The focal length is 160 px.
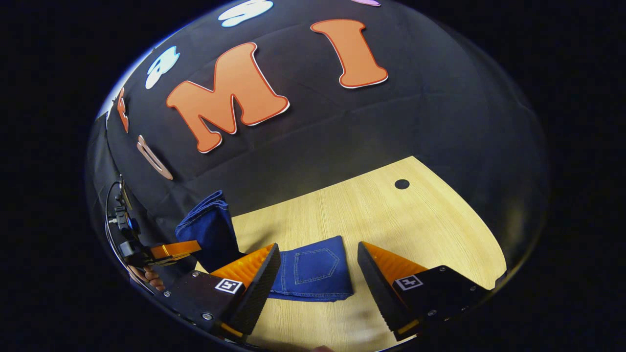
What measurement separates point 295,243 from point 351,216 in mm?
202

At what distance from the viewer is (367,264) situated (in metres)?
0.110

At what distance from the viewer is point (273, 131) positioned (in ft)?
1.434

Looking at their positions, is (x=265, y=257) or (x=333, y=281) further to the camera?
(x=333, y=281)

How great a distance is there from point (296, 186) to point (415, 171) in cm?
46.2

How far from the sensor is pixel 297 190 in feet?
2.076

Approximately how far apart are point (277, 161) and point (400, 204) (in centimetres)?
42.8

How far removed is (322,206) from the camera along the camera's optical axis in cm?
55.5

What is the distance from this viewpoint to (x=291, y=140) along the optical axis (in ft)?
1.531

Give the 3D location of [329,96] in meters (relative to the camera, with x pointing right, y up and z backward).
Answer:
(0.043, 0.262, -0.377)

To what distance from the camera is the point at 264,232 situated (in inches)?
22.18

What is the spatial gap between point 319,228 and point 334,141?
1.054 feet

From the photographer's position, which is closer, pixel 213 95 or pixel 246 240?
pixel 213 95

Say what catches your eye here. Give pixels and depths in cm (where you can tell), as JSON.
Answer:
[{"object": "wooden table", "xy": [391, 219], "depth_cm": 38.9}, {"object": "lifted cuffs", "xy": [208, 229]}, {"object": "blue jeans", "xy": [313, 266], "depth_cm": 33.9}]

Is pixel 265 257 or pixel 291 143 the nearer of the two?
pixel 265 257

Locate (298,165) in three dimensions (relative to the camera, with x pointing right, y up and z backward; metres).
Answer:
(-0.054, 0.055, -0.543)

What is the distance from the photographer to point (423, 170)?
470 millimetres

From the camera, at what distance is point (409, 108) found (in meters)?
0.406
